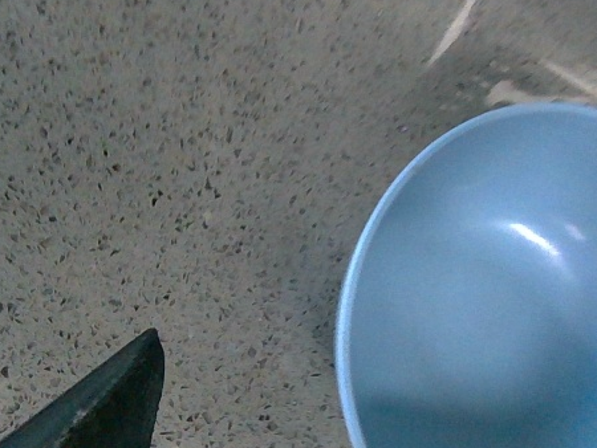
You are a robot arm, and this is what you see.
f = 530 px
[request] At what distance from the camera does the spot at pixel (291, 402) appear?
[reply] Somewhere near 17.9 centimeters.
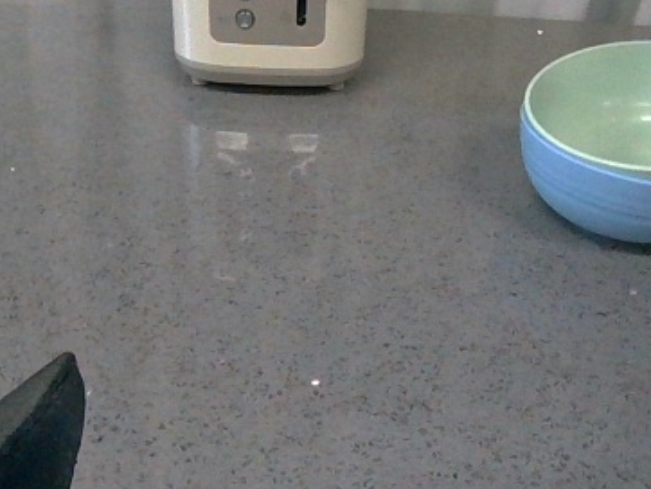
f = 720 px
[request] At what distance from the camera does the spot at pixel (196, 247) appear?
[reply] Somewhere near 39.8 centimeters.
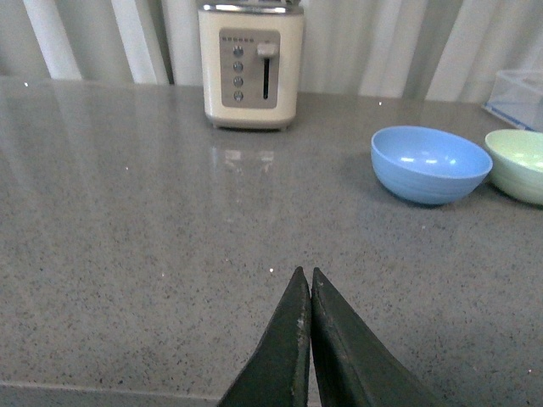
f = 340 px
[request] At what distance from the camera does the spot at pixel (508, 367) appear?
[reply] Somewhere near 23.8 centimeters.
